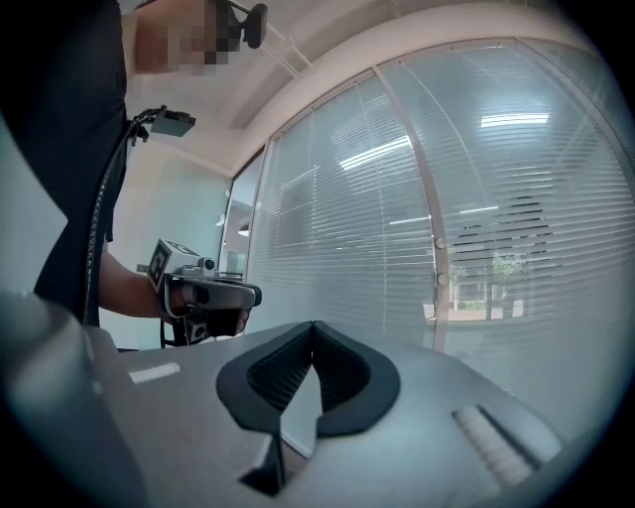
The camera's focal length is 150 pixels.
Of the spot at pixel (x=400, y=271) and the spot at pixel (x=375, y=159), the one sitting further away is the spot at pixel (x=375, y=159).
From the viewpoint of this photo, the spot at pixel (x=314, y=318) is 0.55 m away.
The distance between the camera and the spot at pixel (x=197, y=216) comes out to 1.28 m.
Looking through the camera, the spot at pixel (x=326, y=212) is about 0.59 m away.
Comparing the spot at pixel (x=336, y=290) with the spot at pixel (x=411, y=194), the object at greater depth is the spot at pixel (x=336, y=290).
